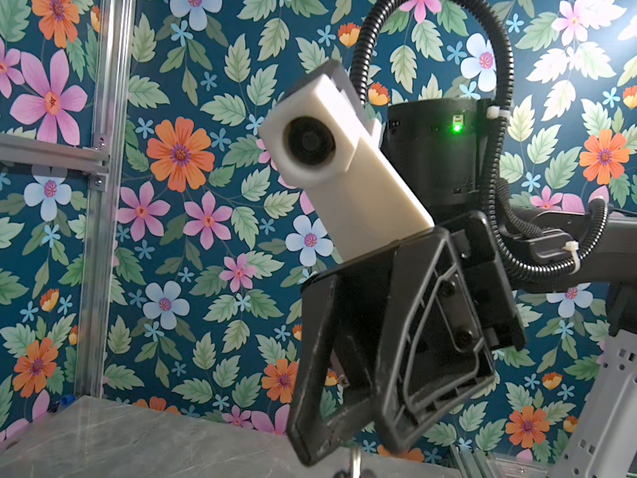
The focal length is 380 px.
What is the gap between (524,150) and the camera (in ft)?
2.174

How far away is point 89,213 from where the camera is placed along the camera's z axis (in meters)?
0.723

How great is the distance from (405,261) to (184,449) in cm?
60.2

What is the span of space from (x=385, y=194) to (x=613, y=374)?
1.273 feet

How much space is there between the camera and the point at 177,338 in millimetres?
757

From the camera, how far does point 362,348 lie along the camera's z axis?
0.178m

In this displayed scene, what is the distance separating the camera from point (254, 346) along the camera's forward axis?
746 millimetres

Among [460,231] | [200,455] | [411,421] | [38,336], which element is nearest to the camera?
[411,421]

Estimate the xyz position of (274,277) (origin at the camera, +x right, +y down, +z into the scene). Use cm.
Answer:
(-8.1, 7.1, 73.1)

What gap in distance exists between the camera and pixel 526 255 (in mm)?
239

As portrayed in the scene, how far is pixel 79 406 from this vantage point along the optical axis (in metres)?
0.680

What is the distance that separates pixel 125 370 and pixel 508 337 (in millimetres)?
785

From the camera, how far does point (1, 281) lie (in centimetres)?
57.3

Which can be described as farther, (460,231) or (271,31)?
(271,31)

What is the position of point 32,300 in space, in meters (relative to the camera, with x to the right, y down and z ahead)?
(-0.435, 0.092, 0.627)

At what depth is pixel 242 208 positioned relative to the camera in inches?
28.58

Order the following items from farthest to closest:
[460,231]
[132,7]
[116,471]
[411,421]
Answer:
[132,7], [116,471], [460,231], [411,421]

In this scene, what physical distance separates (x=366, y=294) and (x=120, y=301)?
2.316 feet

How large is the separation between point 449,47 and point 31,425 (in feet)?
2.978

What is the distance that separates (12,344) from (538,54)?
3.094 feet

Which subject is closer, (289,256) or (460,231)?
(460,231)

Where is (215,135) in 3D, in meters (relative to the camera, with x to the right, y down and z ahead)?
(-0.179, -0.168, 0.720)

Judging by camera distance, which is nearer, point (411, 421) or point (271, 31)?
point (411, 421)
